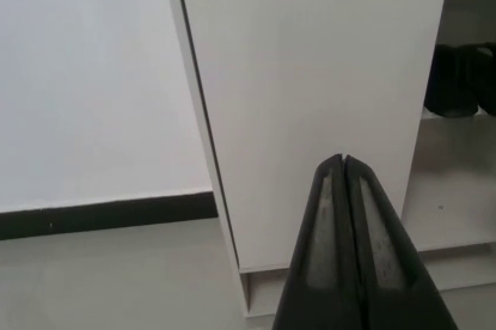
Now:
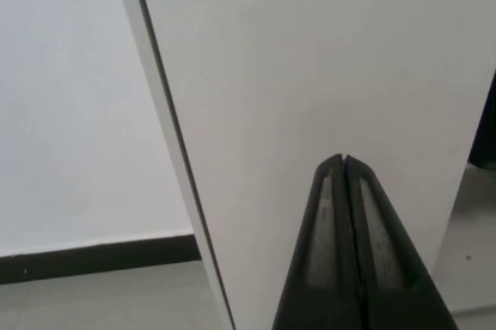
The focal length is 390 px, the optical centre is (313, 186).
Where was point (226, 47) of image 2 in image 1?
[229, 2]
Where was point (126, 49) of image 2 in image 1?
[144, 20]
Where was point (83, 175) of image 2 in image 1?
[103, 134]
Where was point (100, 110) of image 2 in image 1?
[121, 75]
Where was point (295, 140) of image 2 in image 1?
[283, 81]
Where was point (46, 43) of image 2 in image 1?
[77, 14]
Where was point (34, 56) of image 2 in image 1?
[67, 26]
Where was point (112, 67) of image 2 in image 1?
[132, 36]
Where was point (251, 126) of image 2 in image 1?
[248, 68]
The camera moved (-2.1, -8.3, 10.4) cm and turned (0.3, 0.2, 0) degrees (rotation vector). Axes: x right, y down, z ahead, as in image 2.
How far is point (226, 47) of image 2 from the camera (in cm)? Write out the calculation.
Same point in image 1: (229, 2)
Lens distortion: small
With the camera's turn undone = (229, 2) rotated by (-0.3, -0.2, 0) degrees = (228, 4)
Disparity in y = 4 - 47 = -43 px
Pixels from centre = 4 - 186 = -182 px
Depth = (focal length × move down - pixels from centre × move ahead) / disparity = (390 × (-8.3) - (-182) × 10.4) / (-43) = (-3237 - (-1892.8)) / (-43) = -1344.2 / (-43) = 31.3 cm
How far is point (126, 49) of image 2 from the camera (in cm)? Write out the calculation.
Same point in image 1: (144, 20)
Lens distortion: small
With the camera's turn undone = (144, 20) rotated by (-0.3, -0.2, 0) degrees = (143, 22)
Disparity in y = 22 - 49 = -27 px
Pixels from centre = 22 - 186 = -164 px
Depth = (focal length × move down - pixels from centre × move ahead) / disparity = (390 × (-8.3) - (-164) × 10.4) / (-27) = (-3237 - (-1705.6)) / (-27) = -1531.4 / (-27) = 56.7 cm
